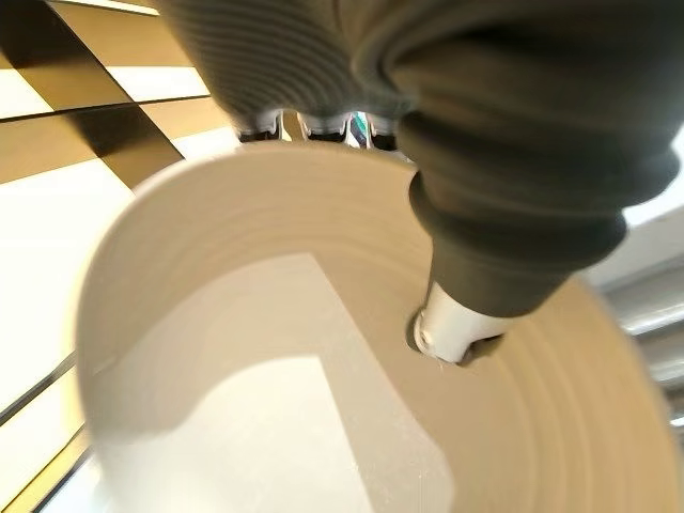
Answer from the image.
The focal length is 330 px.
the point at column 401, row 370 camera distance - 12.4cm
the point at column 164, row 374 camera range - 12.7cm
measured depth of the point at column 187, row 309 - 14.4cm
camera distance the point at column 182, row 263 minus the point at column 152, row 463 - 2.2cm
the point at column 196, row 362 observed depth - 14.4cm
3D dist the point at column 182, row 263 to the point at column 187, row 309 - 2.6cm
